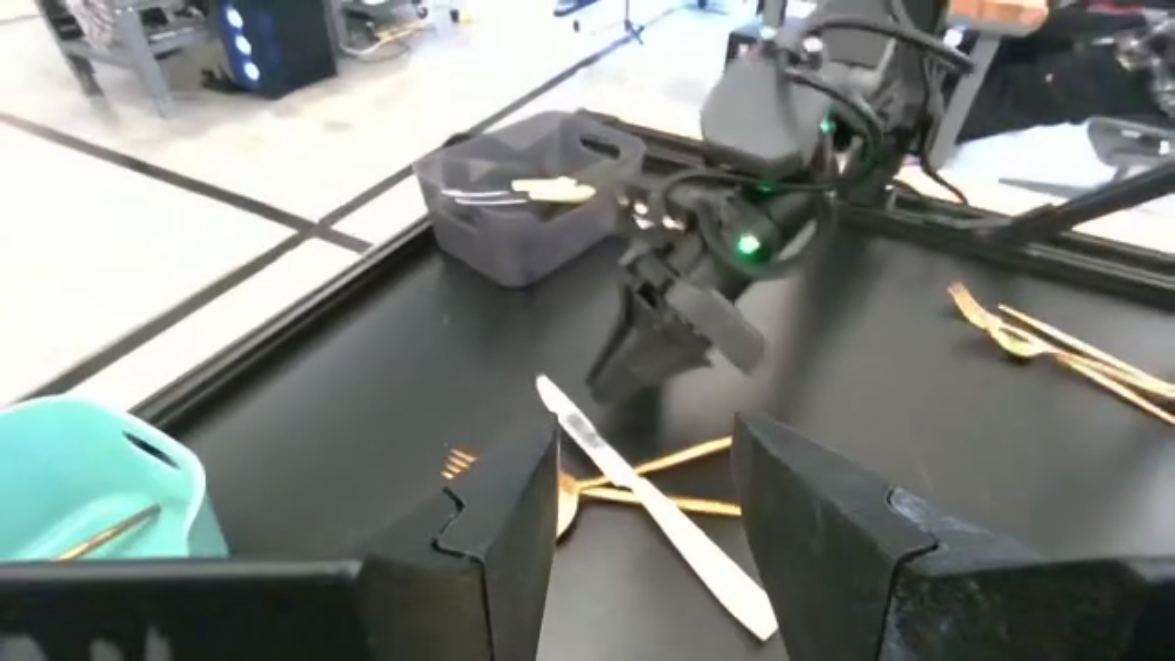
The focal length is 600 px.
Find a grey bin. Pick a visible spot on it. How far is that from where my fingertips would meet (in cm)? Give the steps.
Where the fingertips would meet: at (648, 440), depth ≈ 11.0 cm
Grey bin: at (516, 241), depth ≈ 50.3 cm
Forward = object depth - fingertip depth = 50.3 - 11.0 = 39.3 cm
Right of the fingertips ≈ -7.5 cm
Down from the fingertips ≈ -9.9 cm
Distance = √(forward² + right² + down²) = √(39.3² + (-7.5)² + (-9.9)²) = 41.2 cm
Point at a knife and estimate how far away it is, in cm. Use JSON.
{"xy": [737, 590], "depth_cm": 32.6}
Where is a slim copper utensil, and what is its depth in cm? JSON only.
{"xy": [116, 531], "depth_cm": 33.7}
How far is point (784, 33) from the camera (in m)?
0.301
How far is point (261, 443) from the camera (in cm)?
40.3
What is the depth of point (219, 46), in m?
3.081
